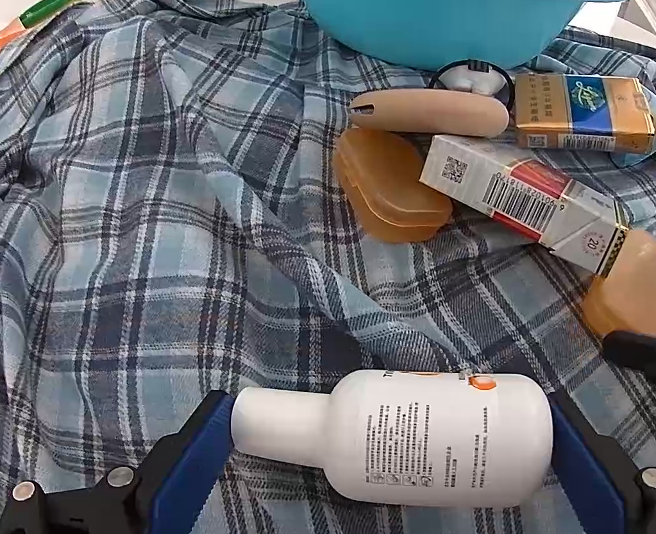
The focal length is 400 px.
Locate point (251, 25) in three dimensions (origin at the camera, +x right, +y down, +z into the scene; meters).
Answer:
(-0.075, -0.212, 0.298)

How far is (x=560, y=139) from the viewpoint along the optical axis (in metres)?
0.189

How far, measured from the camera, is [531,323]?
14.9cm

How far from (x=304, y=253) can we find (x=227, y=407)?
63mm

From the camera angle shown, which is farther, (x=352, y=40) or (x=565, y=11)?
(x=352, y=40)

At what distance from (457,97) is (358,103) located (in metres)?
0.044

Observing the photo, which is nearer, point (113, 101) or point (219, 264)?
point (219, 264)

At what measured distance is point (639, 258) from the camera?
0.428 ft

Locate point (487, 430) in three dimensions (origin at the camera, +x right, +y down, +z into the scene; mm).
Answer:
(37, 39, 82)

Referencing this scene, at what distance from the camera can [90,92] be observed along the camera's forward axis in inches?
7.60

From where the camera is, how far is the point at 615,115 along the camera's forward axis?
6.63 inches

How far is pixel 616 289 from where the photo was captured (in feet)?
0.423

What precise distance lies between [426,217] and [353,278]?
0.039 meters

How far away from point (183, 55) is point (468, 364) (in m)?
0.231

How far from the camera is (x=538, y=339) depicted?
144 mm

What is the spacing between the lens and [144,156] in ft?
0.612

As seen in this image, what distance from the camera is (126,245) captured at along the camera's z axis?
6.21 inches

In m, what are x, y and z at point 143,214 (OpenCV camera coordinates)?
(-0.083, -0.024, 0.162)

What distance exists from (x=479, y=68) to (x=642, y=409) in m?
0.220

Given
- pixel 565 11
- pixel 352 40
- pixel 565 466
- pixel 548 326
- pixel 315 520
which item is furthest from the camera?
pixel 352 40

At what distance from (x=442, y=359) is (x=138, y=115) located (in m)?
0.200

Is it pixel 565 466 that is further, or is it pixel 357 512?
pixel 357 512

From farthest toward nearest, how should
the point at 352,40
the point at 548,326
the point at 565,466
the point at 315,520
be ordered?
the point at 352,40 → the point at 548,326 → the point at 315,520 → the point at 565,466
